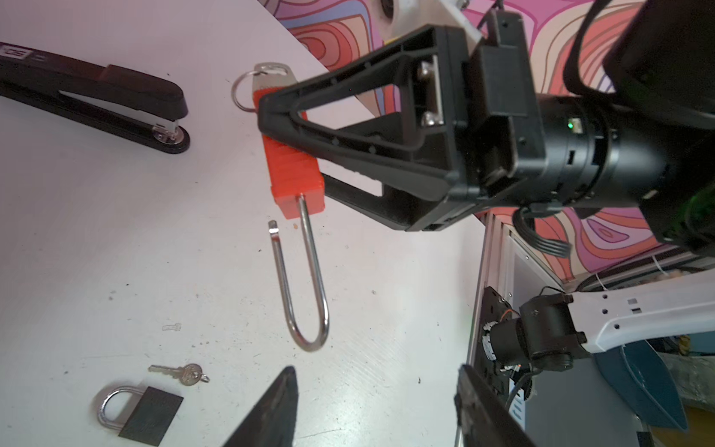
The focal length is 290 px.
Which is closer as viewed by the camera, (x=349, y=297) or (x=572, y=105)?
(x=572, y=105)

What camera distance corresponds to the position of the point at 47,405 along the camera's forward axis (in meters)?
0.221

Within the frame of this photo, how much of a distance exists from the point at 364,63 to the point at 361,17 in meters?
0.530

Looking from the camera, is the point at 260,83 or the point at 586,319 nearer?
the point at 260,83

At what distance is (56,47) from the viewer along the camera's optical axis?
0.329 m

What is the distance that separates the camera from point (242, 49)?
473 millimetres

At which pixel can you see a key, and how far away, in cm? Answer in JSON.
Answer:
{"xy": [181, 373], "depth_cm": 26.3}

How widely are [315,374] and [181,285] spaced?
16.0 centimetres

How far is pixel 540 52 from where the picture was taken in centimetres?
45.5

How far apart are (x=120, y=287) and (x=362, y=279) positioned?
9.99 inches

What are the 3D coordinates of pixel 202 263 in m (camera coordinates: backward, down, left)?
(-0.309, 0.038, 0.158)

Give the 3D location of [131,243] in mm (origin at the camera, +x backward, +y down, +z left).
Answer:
(-287, 17, 211)

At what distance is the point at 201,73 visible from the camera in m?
0.412

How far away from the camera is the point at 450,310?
46.5 centimetres

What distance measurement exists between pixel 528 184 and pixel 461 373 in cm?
8.6

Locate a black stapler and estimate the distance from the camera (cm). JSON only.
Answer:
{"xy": [84, 94], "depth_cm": 28.9}

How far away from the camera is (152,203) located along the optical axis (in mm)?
310

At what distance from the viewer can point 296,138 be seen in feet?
0.380

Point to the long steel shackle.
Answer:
(313, 256)

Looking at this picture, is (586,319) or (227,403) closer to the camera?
(227,403)
